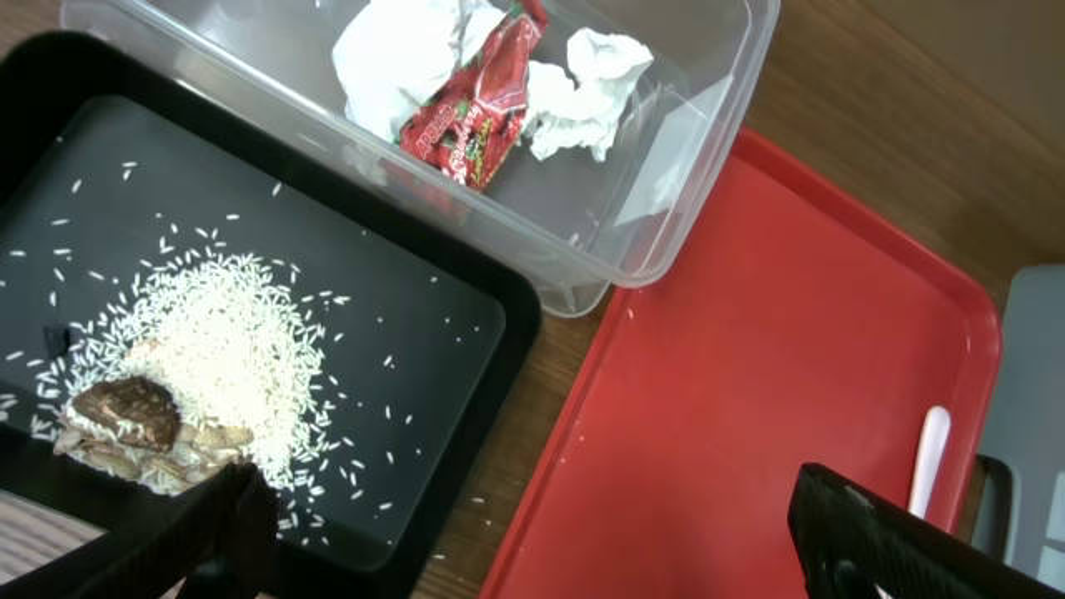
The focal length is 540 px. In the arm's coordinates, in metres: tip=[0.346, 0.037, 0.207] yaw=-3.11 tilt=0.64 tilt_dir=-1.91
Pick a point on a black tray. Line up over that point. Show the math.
Black tray: pixel (441, 310)
Going straight down, the gripper lands at: (432, 409)
Gap right in the picture ≈ 0.003 m
Gap up in the picture ≈ 0.055 m
Picture right, in the arm's axes = (cos(yaw), sin(yaw)) = (cos(-3.11), sin(-3.11)) = (-1.000, -0.032)
Picture up, in the arm's axes = (-sin(yaw), cos(yaw)) = (0.032, -1.000)
Move = gap right × picture right + gap up × picture up = 0.003 × (-1.000, -0.032) + 0.055 × (0.032, -1.000) = (-0.001, -0.055) m
Goal = tip + move = (0.346, 0.037) + (-0.001, -0.055) = (0.345, -0.018) m
Distance to move = √((-0.001)² + (-0.055)²) = 0.055 m
Lined up already (within 0.02 m)? 0.055 ≥ 0.02, so no
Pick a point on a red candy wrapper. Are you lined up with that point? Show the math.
Red candy wrapper: pixel (460, 133)
Going straight down, the gripper lands at: (432, 409)
Gap right in the picture ≈ 0.008 m
Gap up in the picture ≈ 0.151 m
Picture right, in the arm's axes = (cos(yaw), sin(yaw)) = (cos(-3.11), sin(-3.11)) = (-1.000, -0.032)
Picture up, in the arm's axes = (-sin(yaw), cos(yaw)) = (0.032, -1.000)
Move = gap right × picture right + gap up × picture up = 0.008 × (-1.000, -0.032) + 0.151 × (0.032, -1.000) = (-0.003, -0.151) m
Goal = tip + move = (0.346, 0.037) + (-0.003, -0.151) = (0.343, -0.114) m
Distance to move = √((-0.003)² + (-0.151)²) = 0.151 m
Lined up (within 0.02 m)? 0.151 ≥ 0.02, so no
